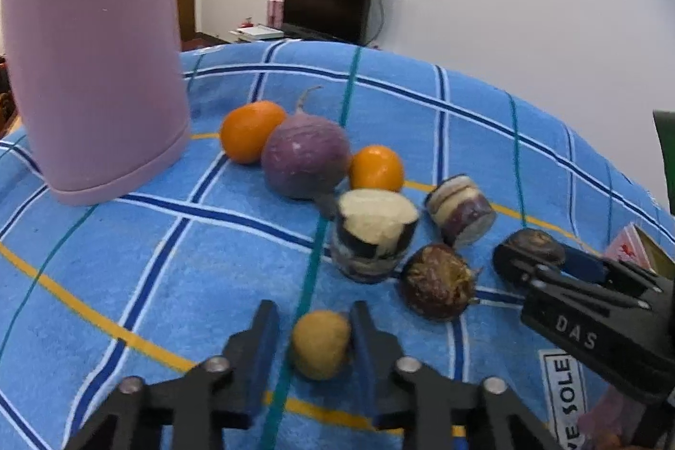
Q1. Tell me how wide the small brownish-yellow fruit located at (322, 332) is. I need it in centimeters. Tell me briefly.
A1. 2.2 centimetres, roughly.

Q2. Tell me how far into the scene the small brownish-yellow fruit located at (322, 332) sits, measured from the camera. I need it in centimeters. Tell me briefly.
A2. Around 10.4 centimetres.

Q3. depth from camera for the orange located at (248, 126)
I need it in centimeters. Tell me briefly.
A3. 16.6 centimetres or so.

